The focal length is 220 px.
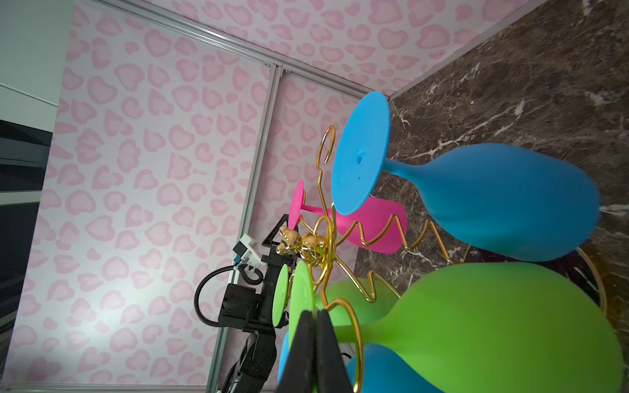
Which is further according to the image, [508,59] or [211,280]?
[211,280]

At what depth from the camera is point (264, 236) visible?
75.8 centimetres

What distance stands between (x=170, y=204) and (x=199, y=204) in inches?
3.18

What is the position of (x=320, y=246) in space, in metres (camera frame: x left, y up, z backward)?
(-0.008, -0.046, -0.221)

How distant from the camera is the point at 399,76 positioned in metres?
0.66

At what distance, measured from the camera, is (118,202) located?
65.3 centimetres

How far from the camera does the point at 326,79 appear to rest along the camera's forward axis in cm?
73.8

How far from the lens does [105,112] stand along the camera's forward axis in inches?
24.91

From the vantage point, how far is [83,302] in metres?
0.65

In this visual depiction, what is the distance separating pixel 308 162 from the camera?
2.543 feet

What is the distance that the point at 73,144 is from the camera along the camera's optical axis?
62.0cm

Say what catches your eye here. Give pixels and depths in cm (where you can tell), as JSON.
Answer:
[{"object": "gold rack", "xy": [308, 243], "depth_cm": 22.0}, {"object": "green glass", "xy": [493, 323]}, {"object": "wall", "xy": [112, 306], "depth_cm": 66.3}]

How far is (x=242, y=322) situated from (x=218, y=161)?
1.531ft

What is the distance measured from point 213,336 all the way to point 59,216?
21.88 inches

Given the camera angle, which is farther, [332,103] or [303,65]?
[332,103]

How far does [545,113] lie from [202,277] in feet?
2.86

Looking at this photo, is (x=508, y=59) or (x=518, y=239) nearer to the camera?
(x=518, y=239)

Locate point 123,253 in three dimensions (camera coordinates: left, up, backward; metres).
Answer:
(0.570, -0.157, -0.663)
